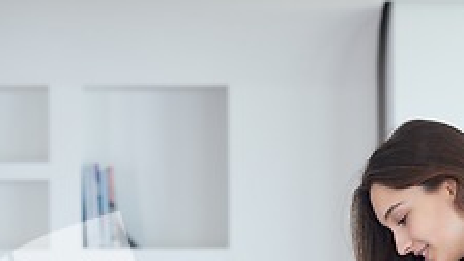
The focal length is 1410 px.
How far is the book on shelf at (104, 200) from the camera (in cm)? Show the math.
Endpoints: (99, 162), (104, 246)
Real size ≈ 29.1 cm
Size in the image = √((104 - 99)² + (246 - 162)²) = 84 px
Distance = focal length · real size / size in the image = 1410 · 29.1 / 84 = 488.5 cm
